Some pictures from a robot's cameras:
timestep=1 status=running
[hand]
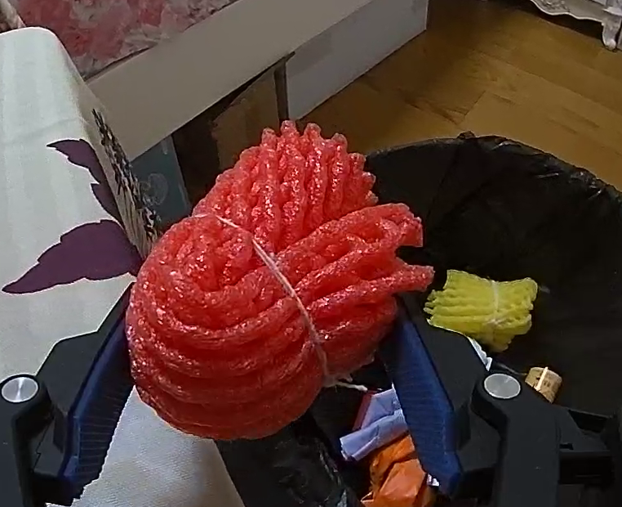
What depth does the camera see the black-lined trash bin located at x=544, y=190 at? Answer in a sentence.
The camera sees the black-lined trash bin located at x=544, y=190 at a depth of 29.0 centimetres.
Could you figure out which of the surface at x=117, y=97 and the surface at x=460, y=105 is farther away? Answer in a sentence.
Seen from the camera, of the surface at x=117, y=97 and the surface at x=460, y=105 the further one is the surface at x=460, y=105.
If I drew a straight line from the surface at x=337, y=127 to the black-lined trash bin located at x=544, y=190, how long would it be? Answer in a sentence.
As the crow flies, the surface at x=337, y=127 to the black-lined trash bin located at x=544, y=190 is 90.3 centimetres.
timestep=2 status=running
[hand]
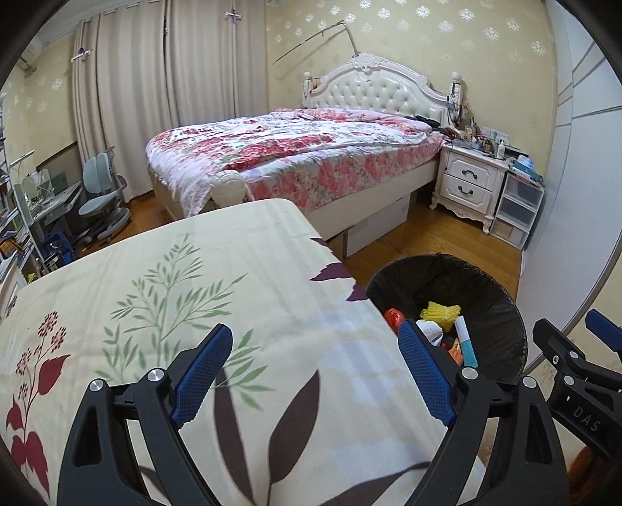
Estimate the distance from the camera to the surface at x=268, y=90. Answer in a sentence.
The surface at x=268, y=90 sits 264.8 centimetres from the camera.
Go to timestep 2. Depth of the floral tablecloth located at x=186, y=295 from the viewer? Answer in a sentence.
Measured from the camera, the floral tablecloth located at x=186, y=295 is 22.9 centimetres away.
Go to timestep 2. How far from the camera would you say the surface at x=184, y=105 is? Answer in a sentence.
From the lens, the surface at x=184, y=105 is about 200.2 centimetres away.
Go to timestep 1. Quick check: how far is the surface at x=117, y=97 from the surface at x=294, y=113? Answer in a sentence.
The vector from the surface at x=117, y=97 to the surface at x=294, y=113 has a length of 55.1 centimetres.
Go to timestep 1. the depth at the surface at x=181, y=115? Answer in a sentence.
The surface at x=181, y=115 lies at roughly 78.2 centimetres from the camera.
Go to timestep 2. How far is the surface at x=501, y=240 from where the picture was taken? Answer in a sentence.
The camera is separated from the surface at x=501, y=240 by 139.1 centimetres.
